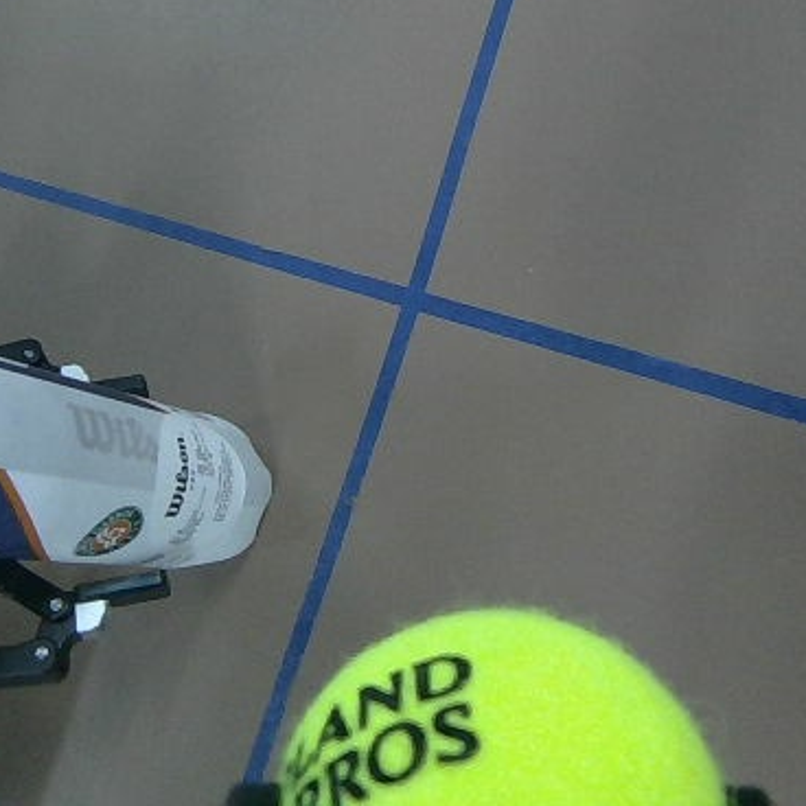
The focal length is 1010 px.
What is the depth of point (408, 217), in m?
0.517
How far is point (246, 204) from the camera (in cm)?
56.5
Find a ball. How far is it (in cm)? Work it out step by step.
Pixel: (480, 706)
Edges: (309, 707), (682, 707)
Size in the image = 682 - 309 = 373 px
True size ≈ 5.7 cm
Depth = focal length × true size / size in the image = 1010 × 5.7 / 373 = 15.4 cm
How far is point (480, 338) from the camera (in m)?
0.484
